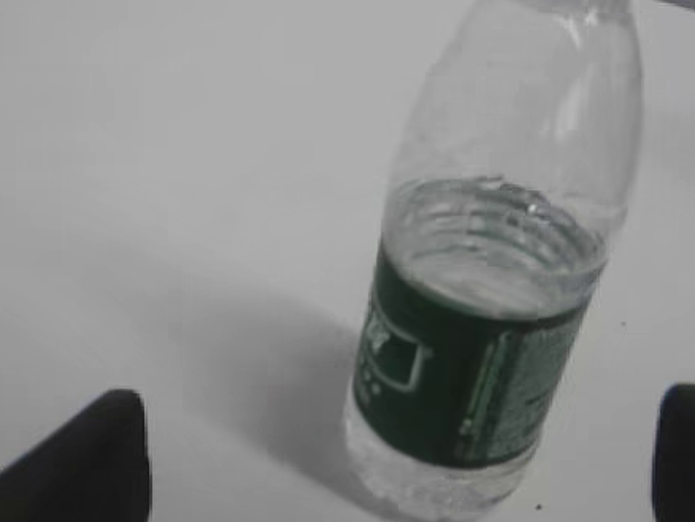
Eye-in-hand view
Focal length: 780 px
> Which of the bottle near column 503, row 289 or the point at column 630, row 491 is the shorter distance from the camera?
Going with the bottle near column 503, row 289.
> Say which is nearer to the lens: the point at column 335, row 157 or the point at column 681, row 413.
Should be the point at column 681, row 413.
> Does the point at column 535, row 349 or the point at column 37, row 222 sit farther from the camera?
That would be the point at column 37, row 222.
